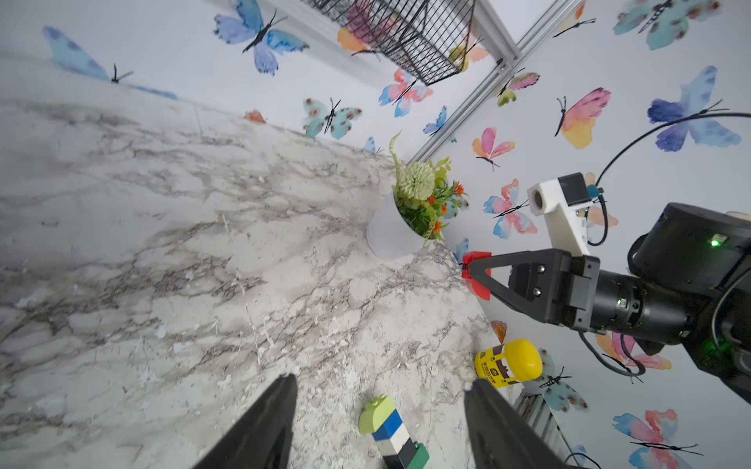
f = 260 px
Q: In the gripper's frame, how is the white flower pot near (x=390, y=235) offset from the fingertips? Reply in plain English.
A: The gripper should go 2.2 cm to the right, 13.5 cm down and 39.1 cm forward.
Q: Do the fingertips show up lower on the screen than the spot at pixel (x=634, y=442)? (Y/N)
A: N.
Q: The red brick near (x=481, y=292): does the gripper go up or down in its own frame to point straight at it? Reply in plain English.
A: To aim directly at the red brick near (x=481, y=292), the end effector must shift, in its own frame, down.
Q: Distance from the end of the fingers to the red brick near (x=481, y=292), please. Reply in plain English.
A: Close to 18.4 cm.
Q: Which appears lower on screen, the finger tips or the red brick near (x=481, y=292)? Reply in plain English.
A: The finger tips are lower in the photo.
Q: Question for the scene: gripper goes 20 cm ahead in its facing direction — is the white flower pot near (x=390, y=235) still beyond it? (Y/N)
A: Y
